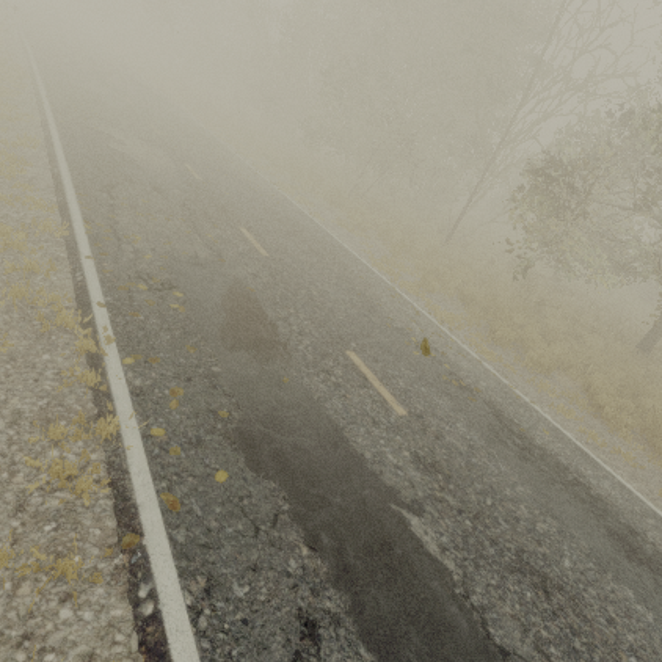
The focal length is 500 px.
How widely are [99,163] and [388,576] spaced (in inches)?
448

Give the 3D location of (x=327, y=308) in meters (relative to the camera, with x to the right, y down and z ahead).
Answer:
(-0.09, -0.46, 9.26)

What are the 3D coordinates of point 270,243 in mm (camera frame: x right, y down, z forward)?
(-1395, -2028, 11272)

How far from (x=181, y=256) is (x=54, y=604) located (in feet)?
20.6

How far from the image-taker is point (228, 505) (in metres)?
4.57

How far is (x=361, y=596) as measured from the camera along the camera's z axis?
169 inches

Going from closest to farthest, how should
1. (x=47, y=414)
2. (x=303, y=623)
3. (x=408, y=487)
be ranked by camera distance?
1. (x=303, y=623)
2. (x=47, y=414)
3. (x=408, y=487)

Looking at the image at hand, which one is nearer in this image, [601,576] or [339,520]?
[339,520]

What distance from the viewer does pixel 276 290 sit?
9.04 meters

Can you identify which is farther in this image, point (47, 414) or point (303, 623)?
point (47, 414)

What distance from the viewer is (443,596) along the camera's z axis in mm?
4614

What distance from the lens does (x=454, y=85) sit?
20.2 metres

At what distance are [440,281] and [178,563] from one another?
12657 millimetres

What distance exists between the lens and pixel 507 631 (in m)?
4.58

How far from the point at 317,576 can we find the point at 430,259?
13.8 m

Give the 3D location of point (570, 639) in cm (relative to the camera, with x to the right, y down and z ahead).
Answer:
(211, 271, 479)

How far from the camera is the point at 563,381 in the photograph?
1178 cm

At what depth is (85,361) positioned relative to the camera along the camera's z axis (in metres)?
5.67

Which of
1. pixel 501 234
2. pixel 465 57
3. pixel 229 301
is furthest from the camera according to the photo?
pixel 501 234

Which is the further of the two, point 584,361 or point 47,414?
point 584,361

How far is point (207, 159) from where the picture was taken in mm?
16757

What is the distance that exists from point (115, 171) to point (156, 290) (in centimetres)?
597
